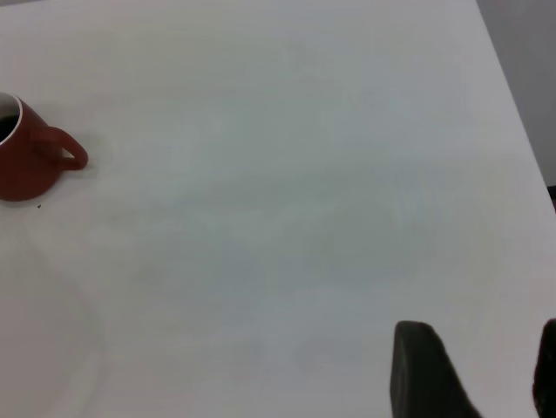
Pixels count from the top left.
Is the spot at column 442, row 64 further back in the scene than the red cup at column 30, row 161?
yes
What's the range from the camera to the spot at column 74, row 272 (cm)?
It's roughly 53.1 centimeters from the lens.
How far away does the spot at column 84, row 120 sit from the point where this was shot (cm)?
Somewhere near 62.5 centimeters.
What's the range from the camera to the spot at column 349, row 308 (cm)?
It's 49.1 centimeters away.
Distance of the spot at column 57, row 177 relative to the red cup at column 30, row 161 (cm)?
Looks like 4.8 centimeters.
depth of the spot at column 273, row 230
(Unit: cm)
The camera is 53.6 centimeters from the spot at column 273, row 230.
